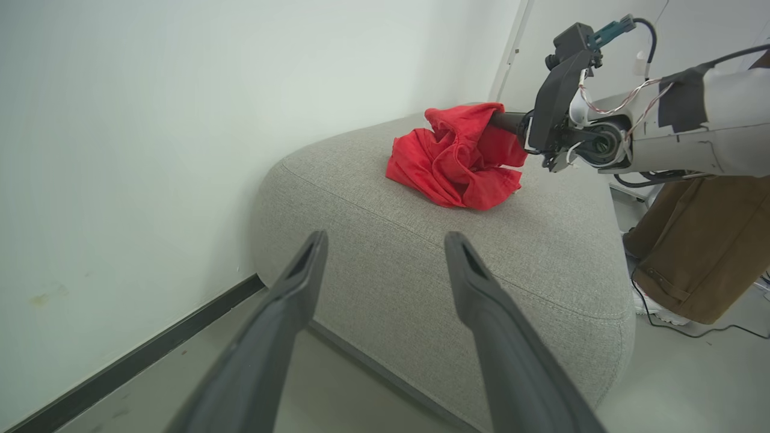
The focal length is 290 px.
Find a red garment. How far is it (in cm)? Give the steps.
Pixel: (445, 163)
Edges: (393, 148), (525, 159)
Size in pixels = sqrt((525 - 393)^2 + (159 - 148)^2) = 132 px
Physical size ≈ 17.6 cm
Depth = focal length * physical size / size in pixels = 290 * 17.6 / 132 = 38.7 cm
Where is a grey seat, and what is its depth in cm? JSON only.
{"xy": [544, 238], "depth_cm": 36.9}
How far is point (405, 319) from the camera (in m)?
0.38
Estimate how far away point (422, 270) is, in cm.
35.3
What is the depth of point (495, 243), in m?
0.35
